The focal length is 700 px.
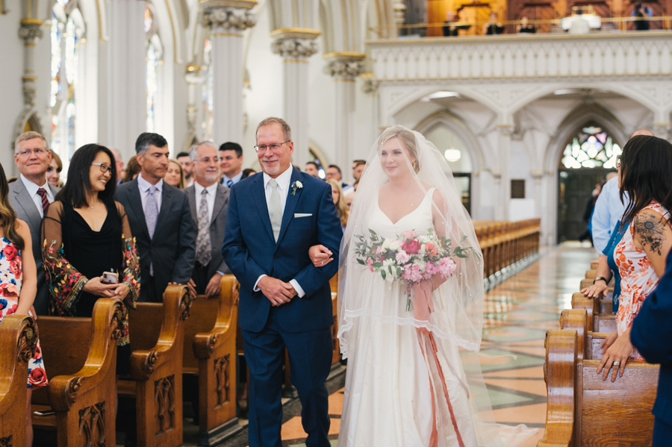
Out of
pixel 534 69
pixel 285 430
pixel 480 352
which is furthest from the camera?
pixel 534 69

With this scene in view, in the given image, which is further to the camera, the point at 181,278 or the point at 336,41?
the point at 336,41

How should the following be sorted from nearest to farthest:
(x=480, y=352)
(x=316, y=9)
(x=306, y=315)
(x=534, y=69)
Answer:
1. (x=306, y=315)
2. (x=480, y=352)
3. (x=316, y=9)
4. (x=534, y=69)

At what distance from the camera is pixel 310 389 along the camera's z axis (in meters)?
3.32

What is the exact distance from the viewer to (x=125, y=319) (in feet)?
11.7

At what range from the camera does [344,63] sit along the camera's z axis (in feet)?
62.3

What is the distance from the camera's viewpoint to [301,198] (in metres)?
3.39

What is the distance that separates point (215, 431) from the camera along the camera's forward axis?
4.11 meters

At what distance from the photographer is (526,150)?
2355cm

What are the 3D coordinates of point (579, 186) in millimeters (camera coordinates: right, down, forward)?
(8214, -1237, 23609)

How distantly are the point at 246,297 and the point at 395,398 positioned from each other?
87 cm

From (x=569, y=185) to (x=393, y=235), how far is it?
71.2 feet

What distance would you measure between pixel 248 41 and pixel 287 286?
2039 centimetres

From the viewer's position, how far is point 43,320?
137 inches

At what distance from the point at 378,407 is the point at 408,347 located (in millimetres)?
324

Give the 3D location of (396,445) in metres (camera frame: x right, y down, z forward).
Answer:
(0.28, 1.05, 3.29)

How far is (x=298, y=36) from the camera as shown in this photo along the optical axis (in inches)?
569

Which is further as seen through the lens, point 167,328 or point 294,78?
point 294,78

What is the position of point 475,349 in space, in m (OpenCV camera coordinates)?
(0.70, 0.63, 3.51)

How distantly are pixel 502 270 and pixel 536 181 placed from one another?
10370mm

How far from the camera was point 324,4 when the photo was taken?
1902 cm

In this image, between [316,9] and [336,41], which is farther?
[336,41]

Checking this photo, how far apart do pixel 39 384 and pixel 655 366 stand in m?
2.49
